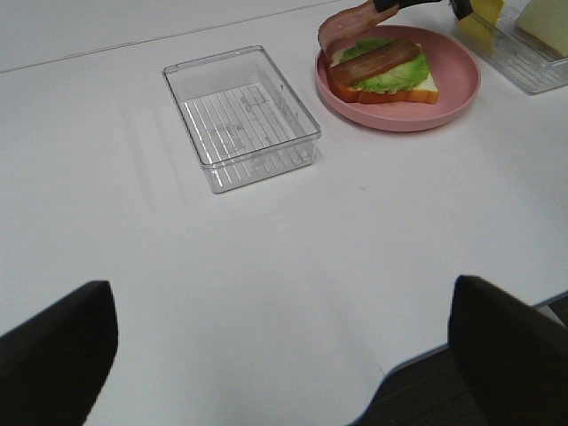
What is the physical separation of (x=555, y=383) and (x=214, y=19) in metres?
0.731

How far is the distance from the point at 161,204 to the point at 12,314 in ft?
0.533

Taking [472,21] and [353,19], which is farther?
[472,21]

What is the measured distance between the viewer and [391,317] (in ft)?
1.237

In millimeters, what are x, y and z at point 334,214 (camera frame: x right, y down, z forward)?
(54, 21, 452)

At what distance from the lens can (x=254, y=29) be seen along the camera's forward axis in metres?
0.694

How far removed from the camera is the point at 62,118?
558 mm

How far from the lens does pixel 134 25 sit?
0.708 metres

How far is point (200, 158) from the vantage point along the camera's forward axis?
1.466 feet

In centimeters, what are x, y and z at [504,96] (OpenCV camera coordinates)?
(28.9, -12.6, 57.4)

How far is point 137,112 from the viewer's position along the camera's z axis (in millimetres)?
566

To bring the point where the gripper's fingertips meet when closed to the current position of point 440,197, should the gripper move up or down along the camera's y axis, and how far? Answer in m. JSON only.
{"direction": "up", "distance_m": 0.028}

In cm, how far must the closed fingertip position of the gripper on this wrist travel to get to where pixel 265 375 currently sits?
25.3

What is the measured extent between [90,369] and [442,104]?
1.771 ft

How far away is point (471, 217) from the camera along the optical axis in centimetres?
44.6

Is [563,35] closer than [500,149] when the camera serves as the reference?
No

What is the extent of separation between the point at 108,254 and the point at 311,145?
23.4 centimetres

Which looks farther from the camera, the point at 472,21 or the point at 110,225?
the point at 472,21

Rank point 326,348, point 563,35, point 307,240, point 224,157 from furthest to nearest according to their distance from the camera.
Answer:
point 563,35 → point 224,157 → point 307,240 → point 326,348

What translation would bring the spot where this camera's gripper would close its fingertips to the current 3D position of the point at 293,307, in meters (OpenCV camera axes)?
(0.010, 0.068, 0.264)

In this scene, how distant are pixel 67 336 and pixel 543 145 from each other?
0.551 m

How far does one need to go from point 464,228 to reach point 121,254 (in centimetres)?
33.7

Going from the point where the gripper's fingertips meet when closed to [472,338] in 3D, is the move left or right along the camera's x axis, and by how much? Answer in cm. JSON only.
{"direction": "right", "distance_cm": 4.7}

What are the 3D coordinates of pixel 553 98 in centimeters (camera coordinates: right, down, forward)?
(34.8, -12.2, 56.8)

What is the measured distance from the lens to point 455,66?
59.0cm

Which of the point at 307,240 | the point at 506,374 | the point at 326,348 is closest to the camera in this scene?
the point at 506,374

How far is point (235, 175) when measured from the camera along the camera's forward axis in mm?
467
